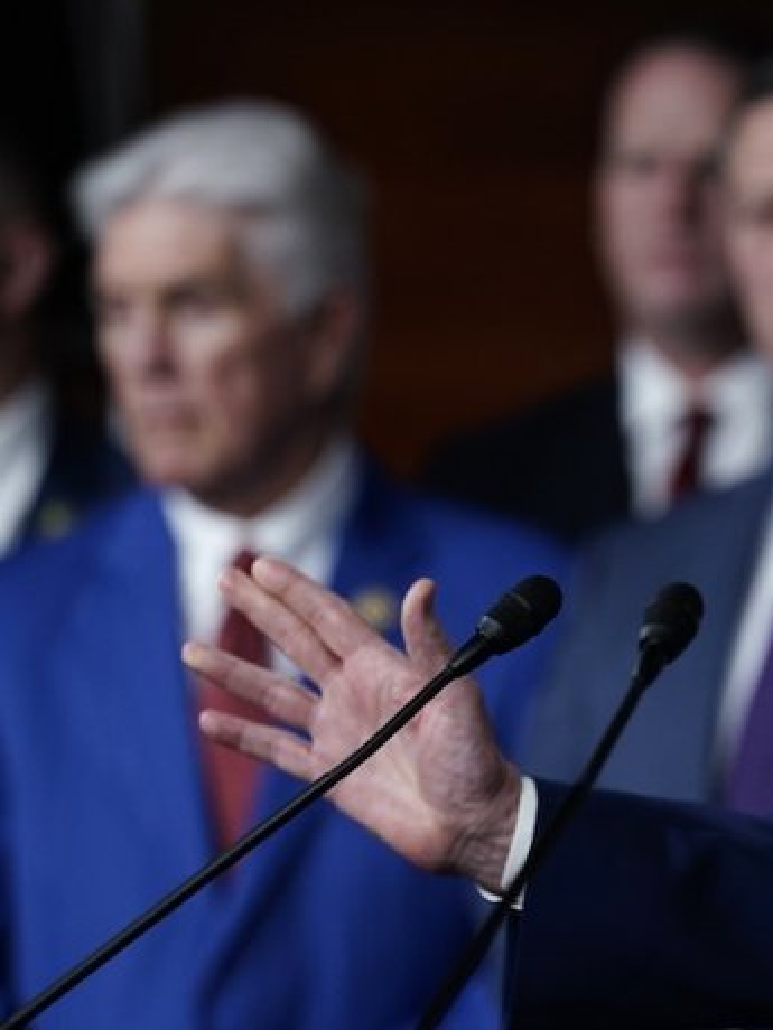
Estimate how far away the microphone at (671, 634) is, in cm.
475.8
